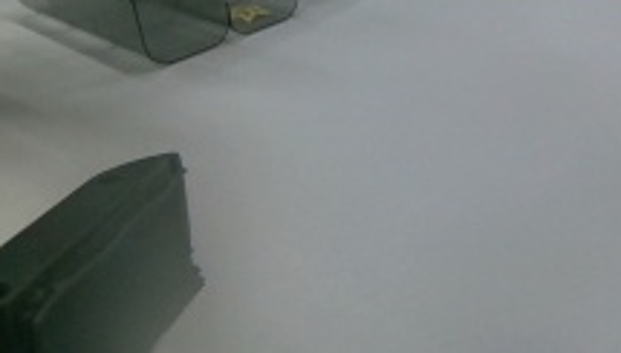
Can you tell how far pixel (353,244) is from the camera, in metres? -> Somewhere near 0.232 metres.
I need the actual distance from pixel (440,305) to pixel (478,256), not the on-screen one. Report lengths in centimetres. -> It's about 2.7 centimetres.
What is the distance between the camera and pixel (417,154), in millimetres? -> 277 millimetres, roughly.
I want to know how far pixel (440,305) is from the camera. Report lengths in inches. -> Estimated at 7.9 inches.
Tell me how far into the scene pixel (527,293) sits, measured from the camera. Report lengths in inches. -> Somewhere near 7.7 inches.
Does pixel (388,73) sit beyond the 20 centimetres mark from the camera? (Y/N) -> Y
